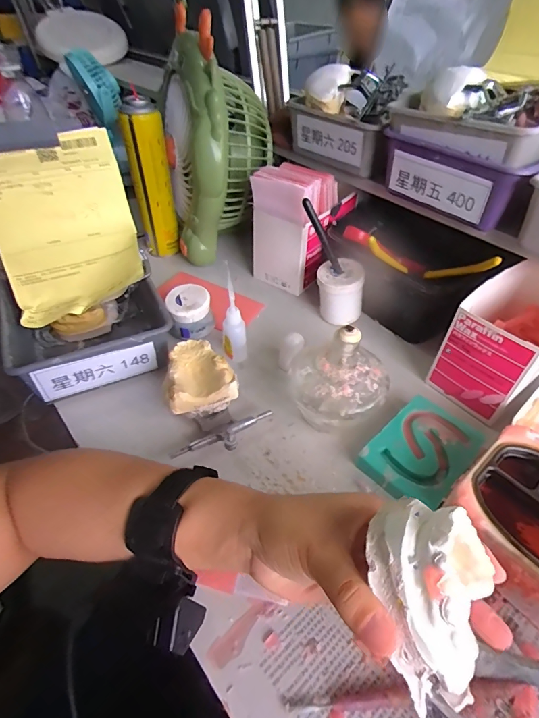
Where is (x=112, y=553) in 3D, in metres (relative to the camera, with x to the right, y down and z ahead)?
(-0.109, 0.135, 0.272)

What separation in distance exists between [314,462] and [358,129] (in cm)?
38.7

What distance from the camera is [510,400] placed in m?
0.372

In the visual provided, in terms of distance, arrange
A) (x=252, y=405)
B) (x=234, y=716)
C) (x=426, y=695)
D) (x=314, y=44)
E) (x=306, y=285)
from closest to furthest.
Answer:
1. (x=426, y=695)
2. (x=234, y=716)
3. (x=252, y=405)
4. (x=306, y=285)
5. (x=314, y=44)

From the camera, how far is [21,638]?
29.83 inches

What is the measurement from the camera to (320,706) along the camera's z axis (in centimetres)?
24.3

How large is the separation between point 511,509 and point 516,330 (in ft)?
0.780

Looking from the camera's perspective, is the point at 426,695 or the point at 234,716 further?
the point at 234,716

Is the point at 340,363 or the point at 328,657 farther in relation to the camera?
the point at 340,363

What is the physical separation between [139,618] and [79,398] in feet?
1.222

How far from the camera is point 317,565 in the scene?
0.635 ft

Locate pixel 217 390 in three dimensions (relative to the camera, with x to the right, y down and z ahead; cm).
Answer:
(-4.9, 2.9, 36.5)

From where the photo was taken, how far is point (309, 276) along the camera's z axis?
21.58 inches

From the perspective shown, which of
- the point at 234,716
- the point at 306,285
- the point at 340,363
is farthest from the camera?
the point at 306,285

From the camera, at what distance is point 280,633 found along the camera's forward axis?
26.9 cm

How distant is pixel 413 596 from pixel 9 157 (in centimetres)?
51.6

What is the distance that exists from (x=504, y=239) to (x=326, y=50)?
2.532 ft

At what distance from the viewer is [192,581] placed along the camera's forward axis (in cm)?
27.5

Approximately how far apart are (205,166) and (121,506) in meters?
0.406

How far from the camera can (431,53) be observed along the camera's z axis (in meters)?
0.529

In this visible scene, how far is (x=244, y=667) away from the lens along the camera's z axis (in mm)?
256

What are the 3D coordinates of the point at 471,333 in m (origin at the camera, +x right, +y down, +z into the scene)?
(0.190, -0.024, 0.368)

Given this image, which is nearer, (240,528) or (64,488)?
(240,528)
